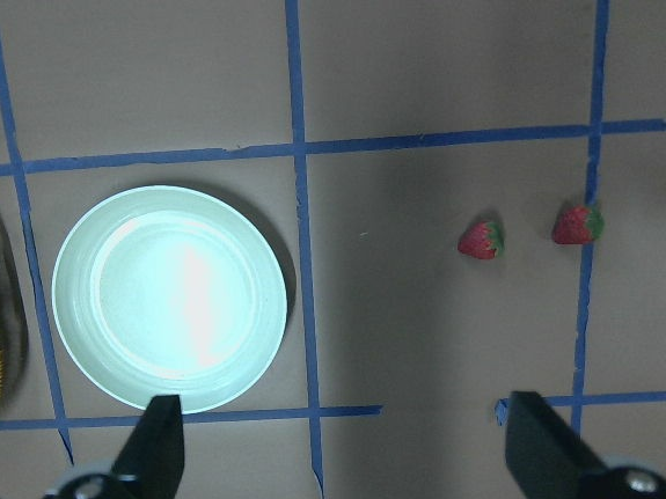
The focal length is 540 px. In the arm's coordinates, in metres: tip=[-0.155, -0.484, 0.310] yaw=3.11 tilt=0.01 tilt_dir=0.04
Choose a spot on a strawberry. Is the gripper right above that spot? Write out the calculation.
Strawberry: at (482, 242)
Going straight down, the gripper lands at: (329, 246)
Gap right in the image: about 0.120 m
Gap up in the image: about 0.007 m
Image right, in the arm's axes = (cos(yaw), sin(yaw)) = (cos(3.11), sin(3.11)) = (-1.000, 0.032)
Image up, in the arm's axes = (-sin(yaw), cos(yaw)) = (-0.032, -1.000)
Move = gap right * image right + gap up * image up = 0.120 * (-1.000, 0.032) + 0.007 * (-0.032, -1.000) = (-0.120, -0.003) m
New position = tip + move = (-0.155, -0.484) + (-0.120, -0.003) = (-0.275, -0.487) m
Distance to move = sqrt((-0.120)^2 + (-0.003)^2) = 0.120 m
Lined up (within 0.02 m)? 0.120 >= 0.02, so no
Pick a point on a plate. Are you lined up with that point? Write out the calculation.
Plate: at (168, 288)
Going straight down, the gripper lands at: (329, 246)
Gap right in the image: about -0.139 m
Gap up in the image: about -0.033 m
Image right, in the arm's axes = (cos(yaw), sin(yaw)) = (cos(3.11), sin(3.11)) = (-1.000, 0.032)
Image up, in the arm's axes = (-sin(yaw), cos(yaw)) = (-0.032, -1.000)
Move = gap right * image right + gap up * image up = -0.139 * (-1.000, 0.032) + (-0.033) * (-0.032, -1.000) = (0.140, 0.029) m
New position = tip + move = (-0.155, -0.484) + (0.140, 0.029) = (-0.015, -0.455) m
Distance to move = sqrt(0.140^2 + 0.029^2) = 0.143 m
Lined up (within 0.02 m)? 0.143 >= 0.02, so no
